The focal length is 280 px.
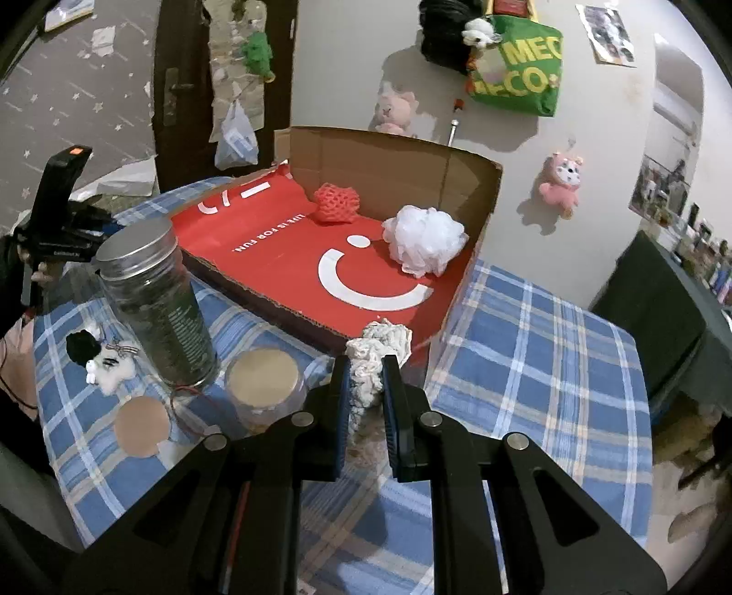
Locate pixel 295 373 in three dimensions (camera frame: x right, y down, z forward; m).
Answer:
(-0.032, 0.038, 0.127)

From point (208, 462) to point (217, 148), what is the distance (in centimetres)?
136.5

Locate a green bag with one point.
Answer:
(517, 68)

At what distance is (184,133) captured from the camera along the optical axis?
2.892 ft

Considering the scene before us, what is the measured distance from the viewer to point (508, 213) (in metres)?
1.069

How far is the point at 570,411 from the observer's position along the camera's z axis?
18.7 cm

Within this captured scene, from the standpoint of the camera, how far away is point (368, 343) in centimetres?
12.5

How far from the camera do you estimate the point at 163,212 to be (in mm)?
445

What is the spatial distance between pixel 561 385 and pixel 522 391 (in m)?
0.051

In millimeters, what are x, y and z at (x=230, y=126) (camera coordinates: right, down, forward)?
(-577, -718, 970)

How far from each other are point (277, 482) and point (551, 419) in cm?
23.3

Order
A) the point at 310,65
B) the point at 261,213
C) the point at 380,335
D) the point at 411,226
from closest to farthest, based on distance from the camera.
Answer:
the point at 380,335, the point at 411,226, the point at 261,213, the point at 310,65

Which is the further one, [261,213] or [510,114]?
[510,114]

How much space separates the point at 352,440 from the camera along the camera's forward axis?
0.344 ft

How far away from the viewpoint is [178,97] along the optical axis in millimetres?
759

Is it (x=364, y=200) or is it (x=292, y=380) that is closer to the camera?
(x=292, y=380)

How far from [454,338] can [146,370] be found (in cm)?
28.6

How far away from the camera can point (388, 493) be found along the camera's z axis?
5.62 inches
